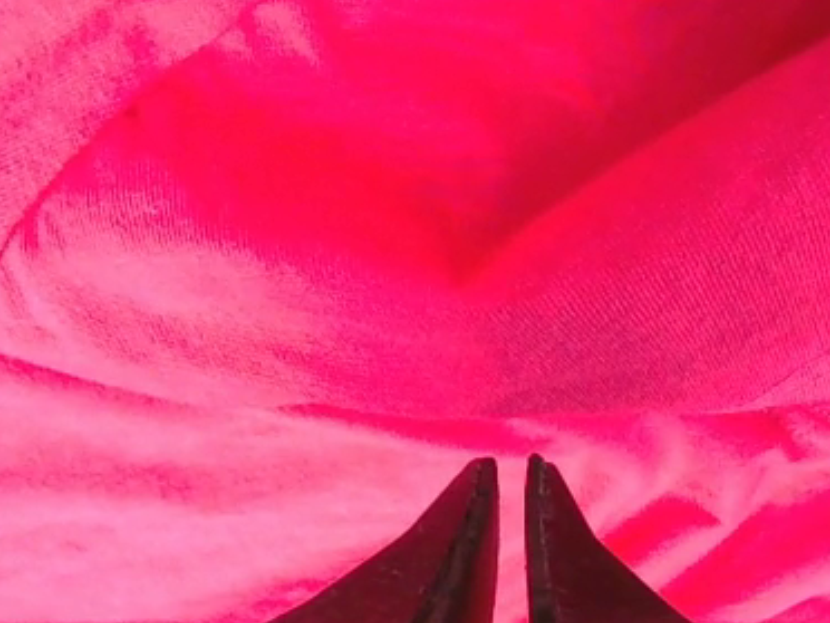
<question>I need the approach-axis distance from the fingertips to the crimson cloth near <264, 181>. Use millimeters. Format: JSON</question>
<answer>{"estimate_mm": 13}</answer>
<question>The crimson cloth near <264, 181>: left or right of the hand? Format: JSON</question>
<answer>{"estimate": "left"}</answer>
